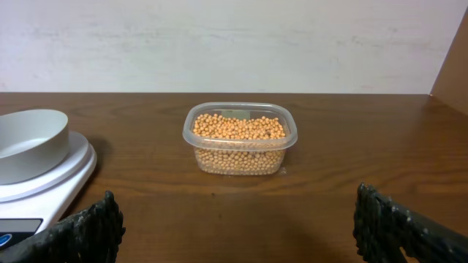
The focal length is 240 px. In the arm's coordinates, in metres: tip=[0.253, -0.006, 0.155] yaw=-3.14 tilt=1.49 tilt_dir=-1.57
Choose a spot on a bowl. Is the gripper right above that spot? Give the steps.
Bowl: pixel (34, 147)
Going straight down, the gripper lands: below the picture
Gap right in the picture ≈ -0.225 m
Gap up in the picture ≈ 0.155 m
Picture right, in the arm's axes = (cos(yaw), sin(yaw)) = (cos(-3.14), sin(-3.14)) = (-1.000, -0.002)
Picture up, in the arm's axes = (-sin(yaw), cos(yaw)) = (0.002, -1.000)
Move = gap right · picture right + gap up · picture up = -0.225 · (-1.000, -0.002) + 0.155 · (0.002, -1.000) = (0.225, -0.155) m
Goal = tip + move = (0.253, -0.006) + (0.225, -0.155) = (0.478, -0.161) m
Distance to move = √(0.225² + (-0.155)²) = 0.273 m
Lined up (within 0.02 m)? 0.273 ≥ 0.02, so no
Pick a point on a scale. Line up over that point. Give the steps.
Scale: pixel (36, 199)
Going straight down, the gripper lands: below the picture
Gap right in the picture ≈ -0.234 m
Gap up in the picture ≈ 0.137 m
Picture right, in the arm's axes = (cos(yaw), sin(yaw)) = (cos(-3.14), sin(-3.14)) = (-1.000, -0.002)
Picture up, in the arm's axes = (-sin(yaw), cos(yaw)) = (0.002, -1.000)
Move = gap right · picture right + gap up · picture up = -0.234 · (-1.000, -0.002) + 0.137 · (0.002, -1.000) = (0.234, -0.137) m
Goal = tip + move = (0.253, -0.006) + (0.234, -0.137) = (0.487, -0.143) m
Distance to move = √(0.234² + (-0.137)²) = 0.271 m
Already lined up (within 0.02 m)? 0.271 ≥ 0.02, so no
